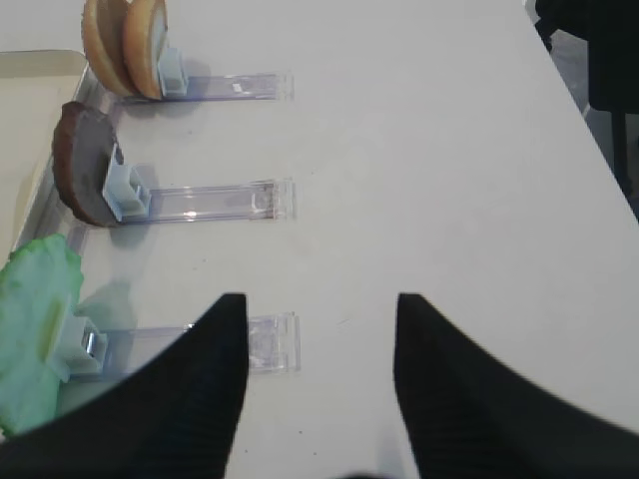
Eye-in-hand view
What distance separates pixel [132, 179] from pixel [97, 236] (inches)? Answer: The distance is about 2.1 in.
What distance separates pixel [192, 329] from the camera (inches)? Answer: Roughly 3.8 in.
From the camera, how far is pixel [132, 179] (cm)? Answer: That's 38.2 cm.
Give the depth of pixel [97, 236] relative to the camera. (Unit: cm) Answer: Approximately 38.7 cm.
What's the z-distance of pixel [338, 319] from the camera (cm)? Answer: 34.3 cm, roughly.
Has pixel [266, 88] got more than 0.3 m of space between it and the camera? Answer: yes
